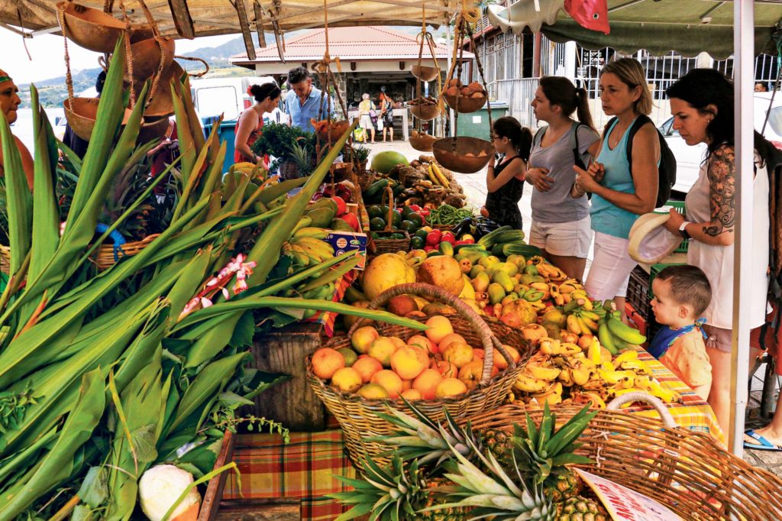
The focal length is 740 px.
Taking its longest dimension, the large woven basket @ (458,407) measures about 48 cm.
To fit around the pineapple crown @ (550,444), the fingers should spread 18 cm.
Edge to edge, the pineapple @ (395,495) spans 13 cm.
